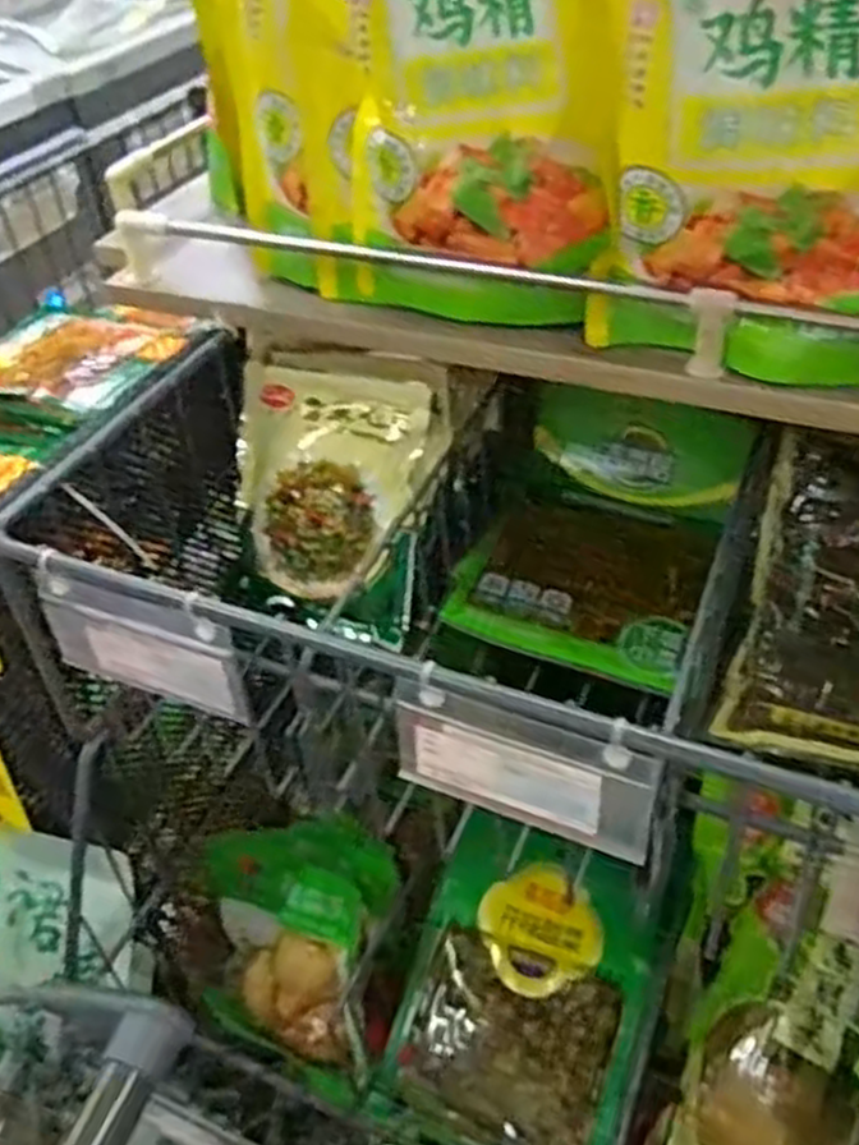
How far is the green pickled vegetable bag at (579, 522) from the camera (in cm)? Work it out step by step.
Opposite edges: (642, 401), (556, 666)
True size ~ 16.3 cm
Size in the image = sqrt((642 - 556)**2 + (666 - 401)**2) = 279 px
Focal length ~ 980 px
Depth = focal length * true size / size in the image = 980 * 16.3 / 279 = 57.3 cm
